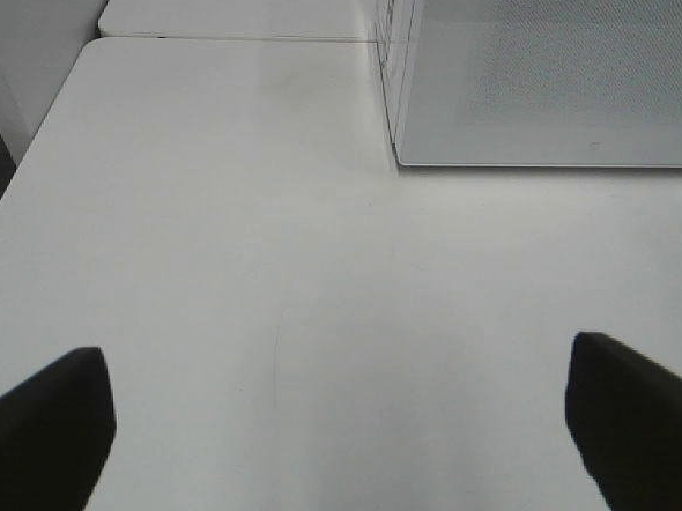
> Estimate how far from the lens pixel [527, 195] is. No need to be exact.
53 cm
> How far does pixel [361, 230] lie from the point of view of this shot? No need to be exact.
49 cm
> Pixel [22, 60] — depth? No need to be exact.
53 cm
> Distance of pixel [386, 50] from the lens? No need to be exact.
58 cm
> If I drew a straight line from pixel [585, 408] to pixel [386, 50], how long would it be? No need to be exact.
53 cm
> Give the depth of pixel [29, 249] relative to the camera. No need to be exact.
47 cm
